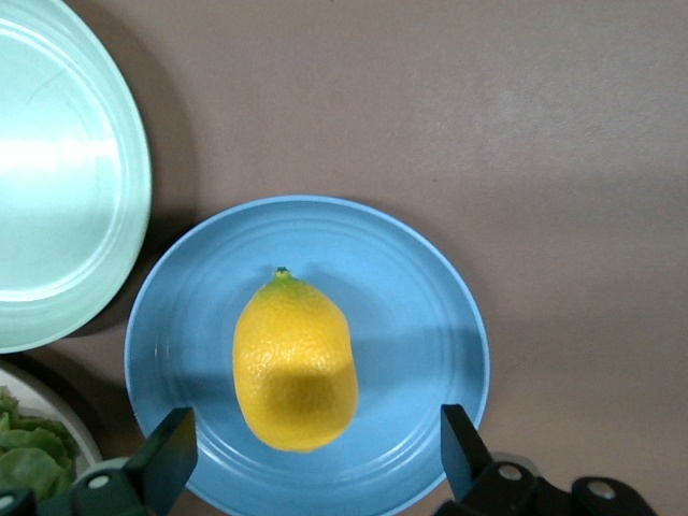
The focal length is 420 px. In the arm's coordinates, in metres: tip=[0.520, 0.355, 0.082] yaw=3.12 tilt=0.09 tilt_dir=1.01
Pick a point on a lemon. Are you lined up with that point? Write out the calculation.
Lemon: pixel (295, 371)
Going straight down, the gripper lands at: (324, 384)
Error right in the picture ≈ -0.013 m
Error up in the picture ≈ 0.007 m
Picture right, in the arm's axes = (cos(yaw), sin(yaw)) = (cos(3.12), sin(3.12)) = (-1.000, 0.022)
Picture up, in the arm's axes = (-sin(yaw), cos(yaw)) = (-0.022, -1.000)
Move = error right × picture right + error up × picture up = -0.013 × (-1.000, 0.022) + 0.007 × (-0.022, -1.000) = (0.013, -0.007) m
Goal = tip + move = (0.520, 0.355) + (0.013, -0.007) = (0.533, 0.348) m
Length of the move = √(0.013² + (-0.007)²) = 0.015 m
Lined up (within 0.02 m)? 0.015 < 0.02, so yes
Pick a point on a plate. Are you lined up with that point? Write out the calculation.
Plate: pixel (419, 343)
Going straight down, the gripper lands at: (324, 384)
Error right in the picture ≈ 0.049 m
Error up in the picture ≈ -0.003 m
Picture right, in the arm's axes = (cos(yaw), sin(yaw)) = (cos(3.12), sin(3.12)) = (-1.000, 0.022)
Picture up, in the arm's axes = (-sin(yaw), cos(yaw)) = (-0.022, -1.000)
Move = error right × picture right + error up × picture up = 0.049 × (-1.000, 0.022) + (-0.003) × (-0.022, -1.000) = (-0.049, 0.004) m
Goal = tip + move = (0.520, 0.355) + (-0.049, 0.004) = (0.471, 0.359) m
Length of the move = √((-0.049)² + 0.004²) = 0.049 m
Lined up (within 0.02 m)? 0.049 ≥ 0.02, so no
